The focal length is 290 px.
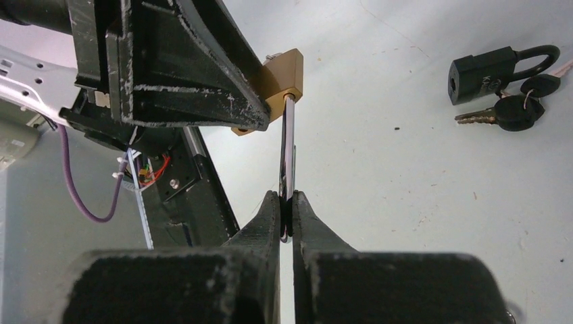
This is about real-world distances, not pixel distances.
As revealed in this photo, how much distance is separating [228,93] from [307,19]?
336mm

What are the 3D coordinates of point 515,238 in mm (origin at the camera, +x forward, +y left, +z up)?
(257, -203, -67)

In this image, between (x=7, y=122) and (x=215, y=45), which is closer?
(x=215, y=45)

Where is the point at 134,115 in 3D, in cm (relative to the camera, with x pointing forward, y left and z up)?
(15.0, 8.0, 2.5)

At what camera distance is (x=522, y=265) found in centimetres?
25.0

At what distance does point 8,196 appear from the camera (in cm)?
63.0

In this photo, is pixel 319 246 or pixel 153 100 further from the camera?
pixel 153 100

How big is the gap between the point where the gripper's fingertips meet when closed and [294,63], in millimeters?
87

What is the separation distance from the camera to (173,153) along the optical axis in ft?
1.475

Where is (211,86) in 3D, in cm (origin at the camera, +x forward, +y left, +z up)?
(16.0, 4.3, 4.2)

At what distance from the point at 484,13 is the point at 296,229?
38.2cm

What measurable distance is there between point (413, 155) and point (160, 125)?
258mm

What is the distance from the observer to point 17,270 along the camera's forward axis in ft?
1.753

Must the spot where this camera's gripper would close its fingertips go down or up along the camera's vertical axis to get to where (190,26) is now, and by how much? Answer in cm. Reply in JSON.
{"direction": "up", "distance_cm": 8.0}

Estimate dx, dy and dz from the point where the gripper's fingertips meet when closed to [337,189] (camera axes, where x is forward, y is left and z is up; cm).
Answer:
(18.9, -5.7, -1.3)

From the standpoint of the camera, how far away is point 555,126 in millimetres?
272

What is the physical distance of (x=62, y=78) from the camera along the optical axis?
32.9cm

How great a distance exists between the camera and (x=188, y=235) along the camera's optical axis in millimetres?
397

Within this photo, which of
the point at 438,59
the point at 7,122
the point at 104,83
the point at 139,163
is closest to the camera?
the point at 104,83

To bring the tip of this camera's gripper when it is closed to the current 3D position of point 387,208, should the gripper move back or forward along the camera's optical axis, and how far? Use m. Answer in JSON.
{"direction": "forward", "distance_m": 0.160}

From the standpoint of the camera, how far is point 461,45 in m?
0.333

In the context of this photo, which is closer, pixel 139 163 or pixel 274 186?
pixel 274 186

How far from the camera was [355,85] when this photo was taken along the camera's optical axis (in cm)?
37.2

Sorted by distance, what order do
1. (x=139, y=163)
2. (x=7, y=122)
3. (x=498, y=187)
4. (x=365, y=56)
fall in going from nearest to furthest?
(x=498, y=187)
(x=365, y=56)
(x=139, y=163)
(x=7, y=122)

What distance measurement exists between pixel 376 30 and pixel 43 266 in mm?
668

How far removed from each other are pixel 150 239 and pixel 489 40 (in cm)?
50.5

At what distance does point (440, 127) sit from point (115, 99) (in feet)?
0.992
